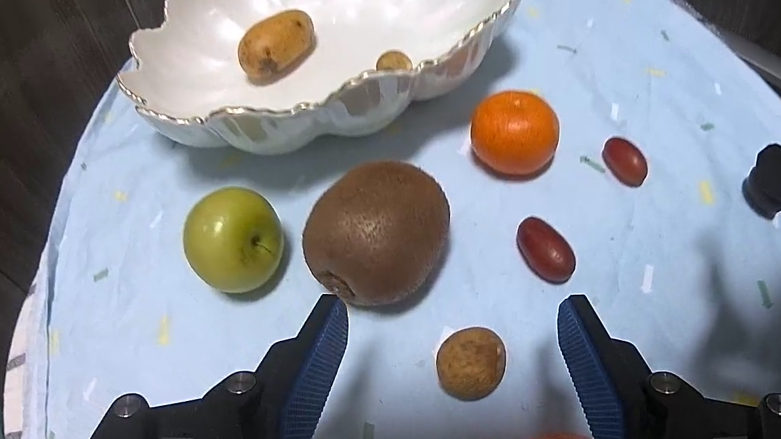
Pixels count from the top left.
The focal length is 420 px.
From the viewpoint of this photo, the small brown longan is 14 cm away.
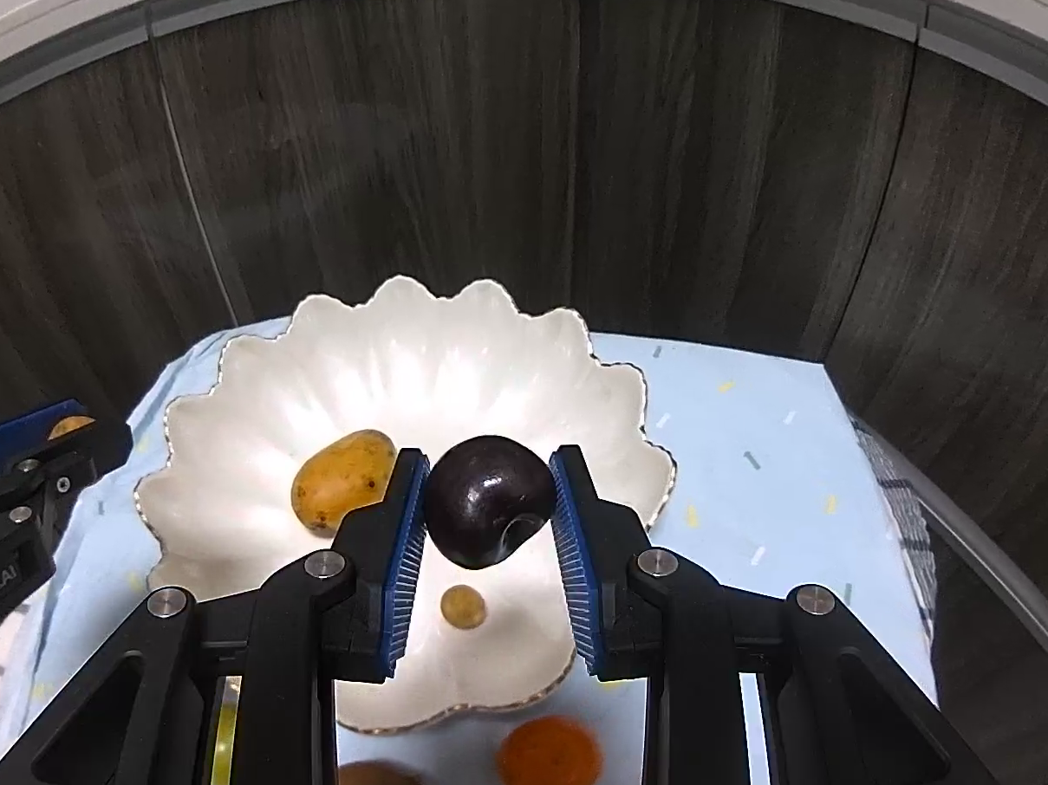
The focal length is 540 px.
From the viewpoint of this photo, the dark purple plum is 10 cm away.
